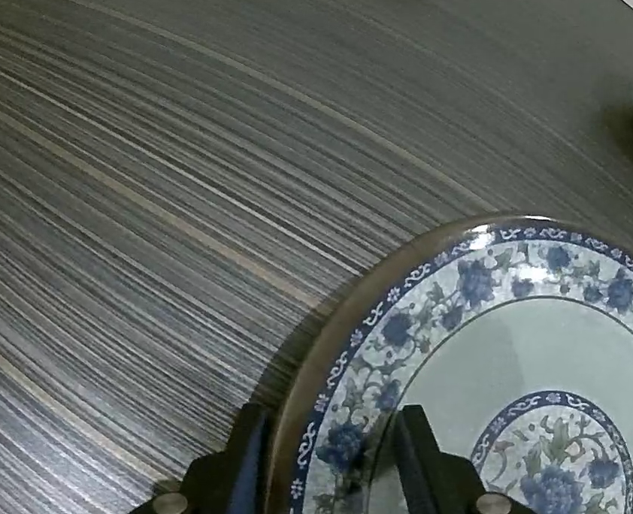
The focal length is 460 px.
Where along the depth axis is the blue-and-white floral plate seen at (533,345), counting from the camera?
(A) 0.749 m (B) 0.150 m (C) 0.256 m (D) 0.438 m
B
depth of the spot at (286,294)
(A) 0.313 m (B) 0.149 m
B
is the spot at (355,464) behind the spot at (432,456) depth-wise
(A) Yes (B) No
A
Tell me the distance from the viewpoint to the dark round table seen at (75,149).
(A) 0.274 m (B) 0.155 m
B
Measure how far the dark round table seen at (75,149) and the blue-and-white floral plate seen at (533,345) are from each other.
(A) 0.183 m (B) 0.393 m
A
What's the depth to the spot at (162,54)?
(A) 0.353 m (B) 0.182 m
B
In terms of distance to the camera, which is greater: the spot at (17,78) or the spot at (459,23)?
(A) the spot at (17,78) (B) the spot at (459,23)
B
Is the spot at (178,275) less than 0.07 m out from the lens?
(A) Yes (B) No
B
